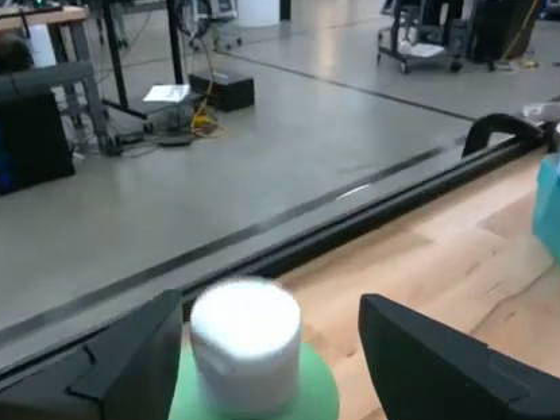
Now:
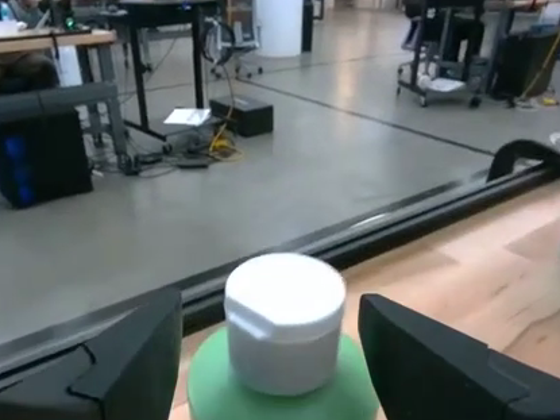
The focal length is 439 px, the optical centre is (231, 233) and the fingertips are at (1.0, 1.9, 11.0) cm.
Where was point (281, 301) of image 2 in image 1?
[245, 331]
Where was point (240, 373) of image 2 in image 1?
[209, 401]
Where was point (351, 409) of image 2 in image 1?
out of view
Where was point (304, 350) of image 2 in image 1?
[264, 379]
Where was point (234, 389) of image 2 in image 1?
[203, 416]
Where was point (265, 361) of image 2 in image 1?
[229, 391]
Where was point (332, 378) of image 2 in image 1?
[293, 401]
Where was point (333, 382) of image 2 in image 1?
[297, 400]
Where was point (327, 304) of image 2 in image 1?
[284, 332]
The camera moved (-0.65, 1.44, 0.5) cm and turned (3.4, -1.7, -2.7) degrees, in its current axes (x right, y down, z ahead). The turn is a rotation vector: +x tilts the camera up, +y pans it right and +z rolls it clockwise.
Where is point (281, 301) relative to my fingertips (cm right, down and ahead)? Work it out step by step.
Match in image 1: (245, 331)
Lens distortion: small
Corrected for the turn = (245, 331) rotated by (-3.4, 1.7, 2.7) degrees = (253, 360)
Parallax in y = 360 - 301 = 59 px
Pixels from centre = 360 - 233 = 127 px
Depth = (focal length · move down - pixels from centre · move ahead) / parallax = (439 · 1.44 - 127 · 0.5) / 59 = (632.16 - 63.5) / 59 = 568.66 / 59 = 9.6 cm
Right of the camera = (x - centre x) · depth / focal length = (281 - 231) · 9.6 / 439 = 1.1 cm
Down from the camera = (y - centre y) · depth / focal length = (301 - 233) · 9.6 / 439 = 1.5 cm
Offset = (right, down, depth) - fingertips = (1.1, 1.5, 9.6) - (1.0, 1.9, 11.0) = (0.1, -0.4, -1.4) cm
If I closed now, would that point be between the fingertips? yes
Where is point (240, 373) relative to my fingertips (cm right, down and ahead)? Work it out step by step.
Match in image 1: (209, 401)
Lens distortion: small
Corrected for the turn = (209, 401) rotated by (-3.4, 1.7, 2.7) degrees = (213, 430)
Parallax in y = 430 - 373 = 57 px
Pixels from centre = 430 - 233 = 197 px
Depth = (focal length · move down - pixels from centre · move ahead) / parallax = (439 · 1.44 - 197 · 0.5) / 57 = (632.16 - 98.5) / 57 = 533.66 / 57 = 9.4 cm
Right of the camera = (x - centre x) · depth / focal length = (240 - 231) · 9.4 / 439 = 0.2 cm
Down from the camera = (y - centre y) · depth / focal length = (373 - 233) · 9.4 / 439 = 3.0 cm
Offset = (right, down, depth) - fingertips = (0.2, 3.0, 9.4) - (1.0, 1.9, 11.0) = (-0.8, 1.1, -1.6) cm
If I closed now, would that point be between the fingertips? yes
